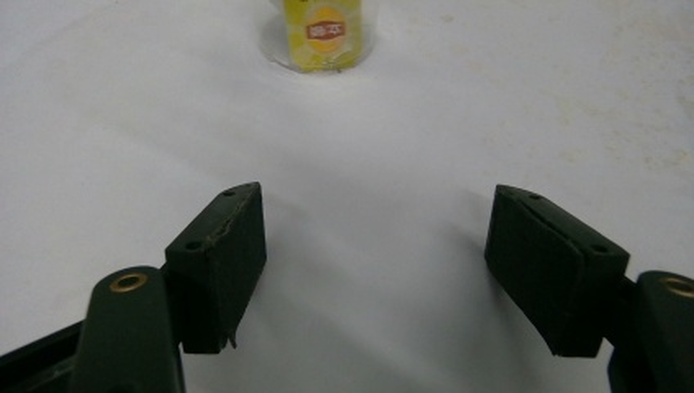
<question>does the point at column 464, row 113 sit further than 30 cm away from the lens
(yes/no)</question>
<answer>no</answer>
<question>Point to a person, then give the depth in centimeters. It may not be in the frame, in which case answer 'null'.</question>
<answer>null</answer>
